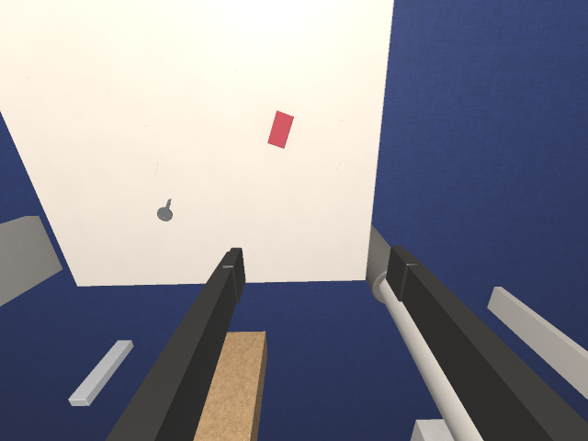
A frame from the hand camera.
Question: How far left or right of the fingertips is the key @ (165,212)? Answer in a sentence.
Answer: To line the gripper up with the key @ (165,212), it needs to move 24.7 cm left.

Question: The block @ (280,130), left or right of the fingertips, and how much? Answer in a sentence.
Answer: The lateral shift required before the jaws line up with the block @ (280,130) is 3.2 cm left.

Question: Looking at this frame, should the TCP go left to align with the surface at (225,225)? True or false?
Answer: true

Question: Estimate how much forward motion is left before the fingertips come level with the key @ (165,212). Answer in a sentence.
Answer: The forward offset of the key @ (165,212) from the gripper's fingertips along the tool axis is 29.8 cm.

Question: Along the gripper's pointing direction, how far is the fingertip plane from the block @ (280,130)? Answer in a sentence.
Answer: The along-axis distance from the fingertips to the block @ (280,130) works out to 29.1 cm.

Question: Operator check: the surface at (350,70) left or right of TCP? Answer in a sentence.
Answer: To bring the tool in line with the surface at (350,70), nudge it right.

